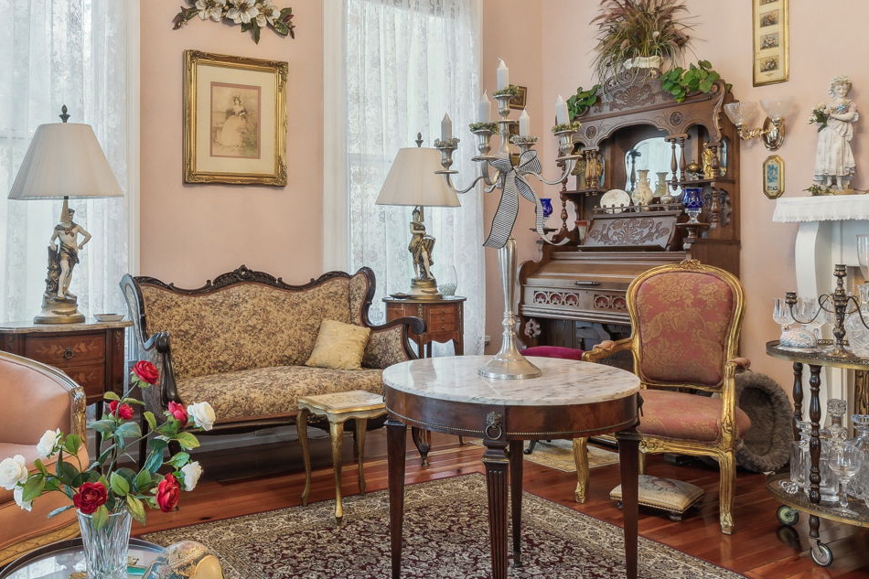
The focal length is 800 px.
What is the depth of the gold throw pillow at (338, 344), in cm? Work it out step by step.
Opposite edges: (315, 341), (364, 352)
True span: about 27.6 cm
Span in the image = sqrt((364 - 315)^2 + (352 - 341)^2) = 50 px
Distance from the camera = focal length * true span / span in the image = 800 * 27.6 / 50 = 441.6 cm
